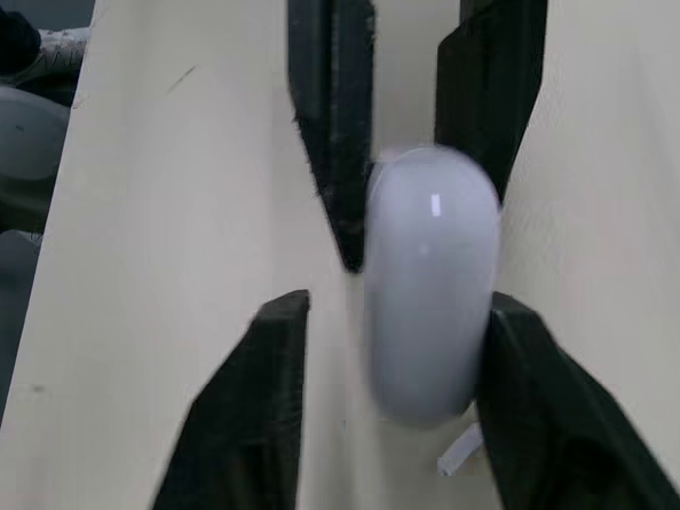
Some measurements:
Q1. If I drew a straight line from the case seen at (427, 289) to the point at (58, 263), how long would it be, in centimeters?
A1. Approx. 16.0 centimeters

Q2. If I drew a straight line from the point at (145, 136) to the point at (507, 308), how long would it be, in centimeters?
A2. Approx. 16.9 centimeters

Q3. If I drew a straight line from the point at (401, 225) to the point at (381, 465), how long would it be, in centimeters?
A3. Approx. 11.7 centimeters

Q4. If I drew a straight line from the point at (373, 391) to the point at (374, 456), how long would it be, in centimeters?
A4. Approx. 8.9 centimeters

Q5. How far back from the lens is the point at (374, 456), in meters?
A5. Approx. 0.156 meters

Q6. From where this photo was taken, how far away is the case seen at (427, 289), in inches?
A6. Approx. 2.7 inches

